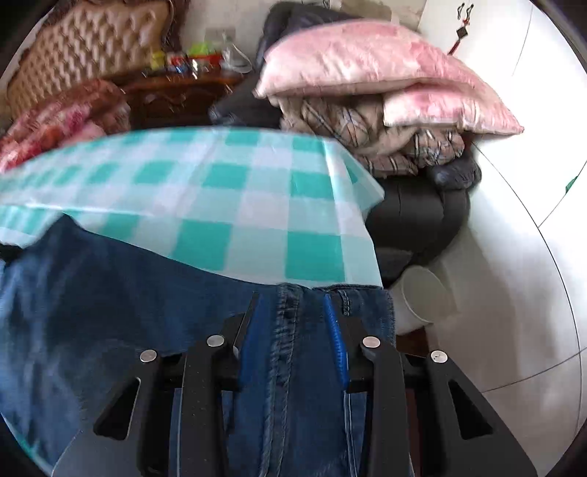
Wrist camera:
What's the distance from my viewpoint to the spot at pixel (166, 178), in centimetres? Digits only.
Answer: 25.6
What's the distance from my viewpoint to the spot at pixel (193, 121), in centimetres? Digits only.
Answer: 81.5
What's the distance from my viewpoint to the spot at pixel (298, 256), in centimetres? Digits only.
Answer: 21.4
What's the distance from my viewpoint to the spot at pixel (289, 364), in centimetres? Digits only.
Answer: 12.2
